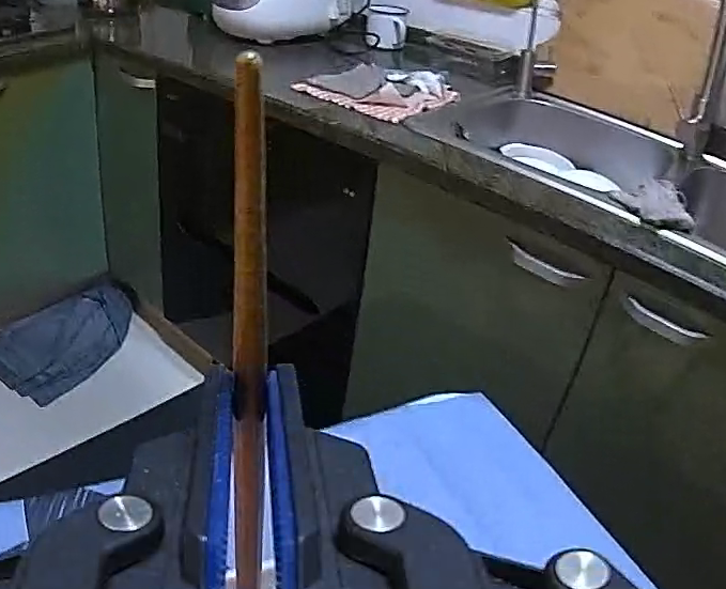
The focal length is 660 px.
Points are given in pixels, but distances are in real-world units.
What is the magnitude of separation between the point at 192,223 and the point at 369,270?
0.506 metres

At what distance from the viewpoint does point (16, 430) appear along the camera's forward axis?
1377 mm

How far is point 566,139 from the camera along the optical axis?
1063mm

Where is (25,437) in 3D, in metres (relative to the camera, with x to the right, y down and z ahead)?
(-0.772, 0.354, 1.370)

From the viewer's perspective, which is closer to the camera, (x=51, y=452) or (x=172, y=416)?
(x=51, y=452)

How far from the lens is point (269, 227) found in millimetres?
1248

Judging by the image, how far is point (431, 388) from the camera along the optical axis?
3.693 ft

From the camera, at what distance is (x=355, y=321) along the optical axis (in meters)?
1.191

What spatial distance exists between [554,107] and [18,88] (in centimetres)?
118.2

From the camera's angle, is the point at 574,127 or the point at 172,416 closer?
the point at 574,127

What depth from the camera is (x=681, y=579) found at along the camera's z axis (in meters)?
0.889

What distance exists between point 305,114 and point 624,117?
62.7 cm

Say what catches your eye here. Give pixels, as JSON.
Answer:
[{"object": "dark brown chopstick", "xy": [248, 210]}, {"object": "sink counter", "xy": [679, 188]}]

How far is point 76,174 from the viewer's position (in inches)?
61.88

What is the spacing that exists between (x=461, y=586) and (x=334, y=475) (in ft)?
0.098

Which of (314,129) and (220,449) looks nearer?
(220,449)

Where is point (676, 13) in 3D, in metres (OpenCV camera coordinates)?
(0.636, -0.518, 1.101)

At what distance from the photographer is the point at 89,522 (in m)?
0.073
